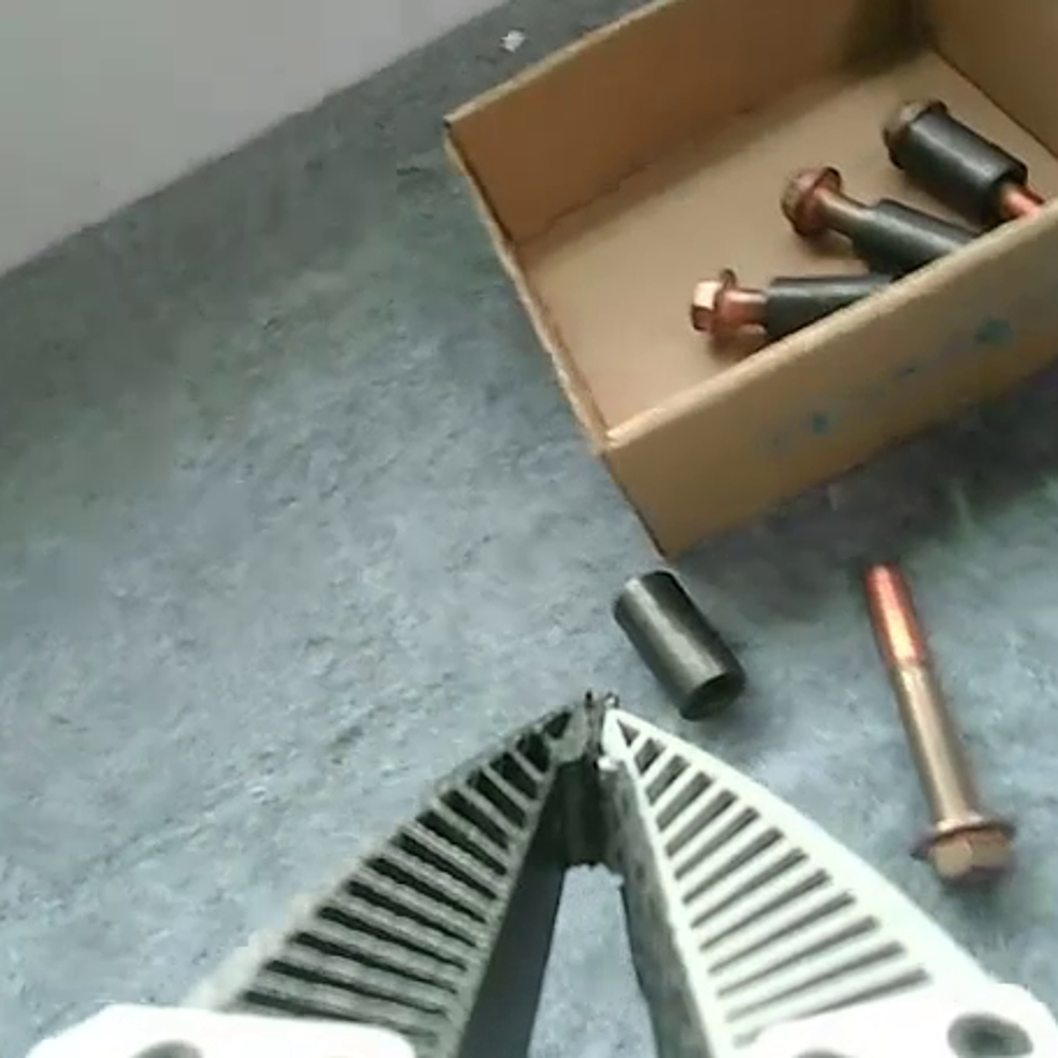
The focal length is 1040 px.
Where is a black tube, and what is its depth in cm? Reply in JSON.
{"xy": [660, 616], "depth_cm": 24.5}
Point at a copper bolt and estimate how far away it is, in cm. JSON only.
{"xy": [968, 845], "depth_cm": 19.8}
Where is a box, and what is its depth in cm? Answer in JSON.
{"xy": [627, 168], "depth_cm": 34.5}
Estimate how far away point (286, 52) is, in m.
0.427
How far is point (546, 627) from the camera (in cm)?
27.2
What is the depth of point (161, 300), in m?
0.404
